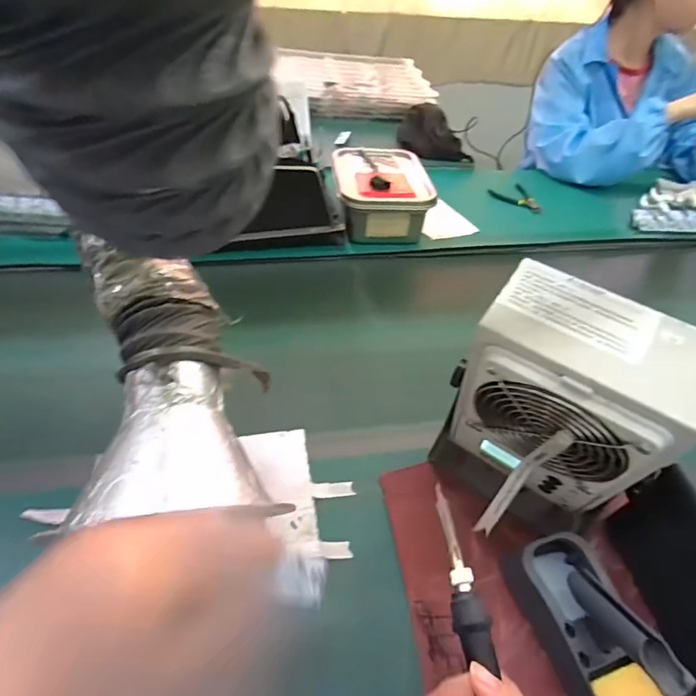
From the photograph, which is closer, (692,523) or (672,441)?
(672,441)

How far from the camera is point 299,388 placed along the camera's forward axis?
0.542 m

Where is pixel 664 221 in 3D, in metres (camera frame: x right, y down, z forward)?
(0.667, -0.266, 0.952)

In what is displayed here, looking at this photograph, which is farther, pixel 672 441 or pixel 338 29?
pixel 338 29

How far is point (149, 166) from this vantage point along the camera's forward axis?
0.118 m

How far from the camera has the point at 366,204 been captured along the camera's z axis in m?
0.764

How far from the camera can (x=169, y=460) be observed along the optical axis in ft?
1.092

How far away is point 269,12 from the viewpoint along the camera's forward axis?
6.254ft

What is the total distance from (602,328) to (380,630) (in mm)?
302

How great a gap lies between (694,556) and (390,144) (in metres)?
1.074

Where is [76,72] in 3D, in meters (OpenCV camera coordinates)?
(-0.058, -0.059, 0.097)

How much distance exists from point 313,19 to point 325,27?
6.5cm

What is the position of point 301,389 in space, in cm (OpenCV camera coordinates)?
(-5.6, 4.9, 54.2)

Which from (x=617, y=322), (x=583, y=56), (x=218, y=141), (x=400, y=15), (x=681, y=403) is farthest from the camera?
(x=400, y=15)

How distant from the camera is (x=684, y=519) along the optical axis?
0.381 meters

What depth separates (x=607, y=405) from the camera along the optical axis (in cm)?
29.4

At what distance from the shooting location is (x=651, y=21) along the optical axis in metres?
1.078

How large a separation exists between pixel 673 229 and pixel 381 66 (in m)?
0.969

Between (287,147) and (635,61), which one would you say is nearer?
(287,147)

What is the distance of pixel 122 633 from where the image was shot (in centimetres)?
15.8

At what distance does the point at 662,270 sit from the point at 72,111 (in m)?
1.001

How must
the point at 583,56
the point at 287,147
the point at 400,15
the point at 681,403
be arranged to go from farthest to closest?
1. the point at 400,15
2. the point at 583,56
3. the point at 287,147
4. the point at 681,403

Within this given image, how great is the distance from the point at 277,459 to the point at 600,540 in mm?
347
